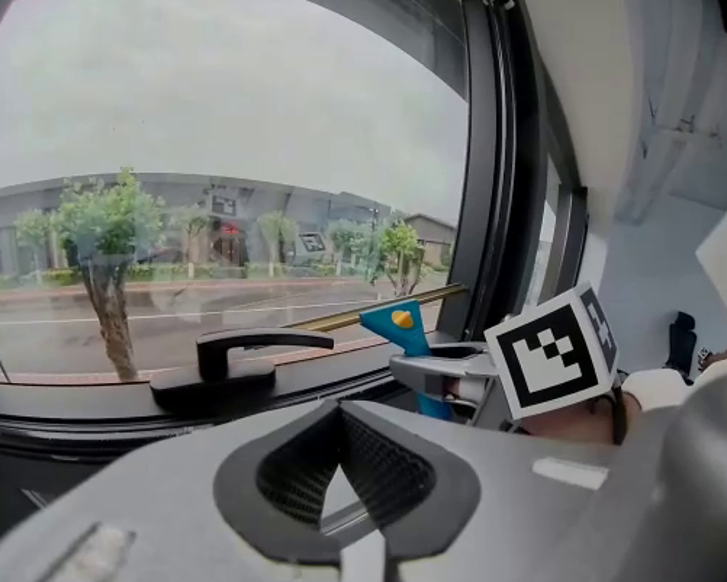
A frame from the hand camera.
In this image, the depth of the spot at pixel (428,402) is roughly 21 cm.
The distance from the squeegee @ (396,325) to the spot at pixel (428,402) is 9 cm.
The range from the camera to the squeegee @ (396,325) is 24 cm.
